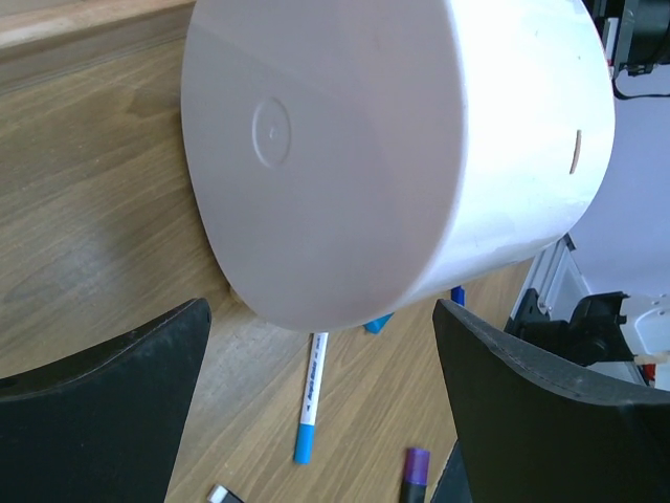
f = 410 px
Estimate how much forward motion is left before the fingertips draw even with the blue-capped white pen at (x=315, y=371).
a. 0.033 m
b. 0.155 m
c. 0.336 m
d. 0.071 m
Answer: d. 0.071 m
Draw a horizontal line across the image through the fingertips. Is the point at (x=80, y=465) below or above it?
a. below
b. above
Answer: a. below
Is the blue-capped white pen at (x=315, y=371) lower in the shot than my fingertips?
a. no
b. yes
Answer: b. yes
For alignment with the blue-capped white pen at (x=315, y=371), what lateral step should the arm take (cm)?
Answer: left 1.3 cm
